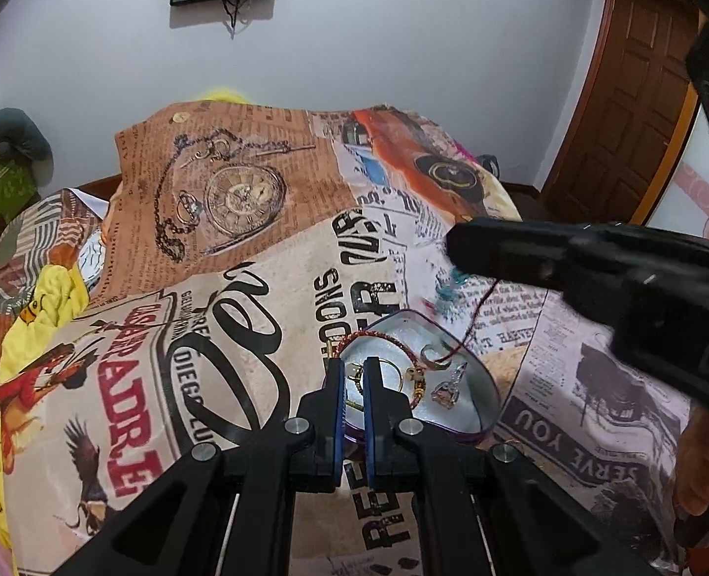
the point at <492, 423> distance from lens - 14 cm
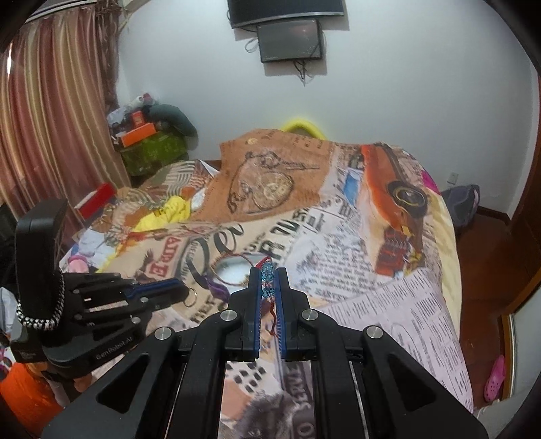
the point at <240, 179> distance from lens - 64 cm
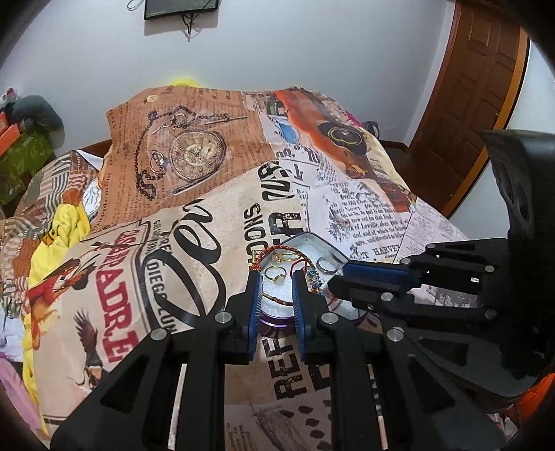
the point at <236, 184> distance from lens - 30 cm
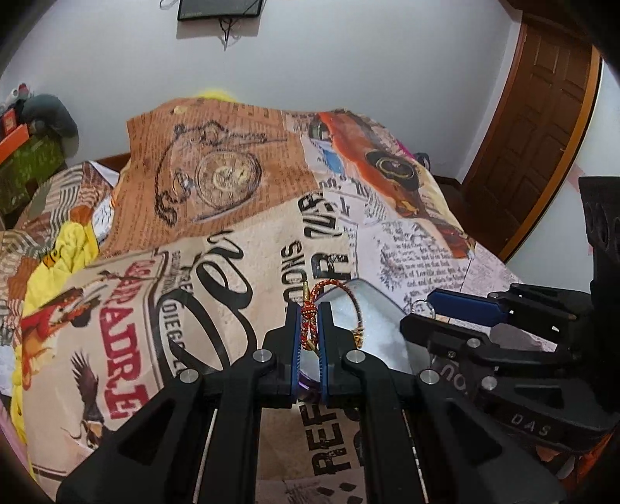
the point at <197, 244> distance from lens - 31 cm
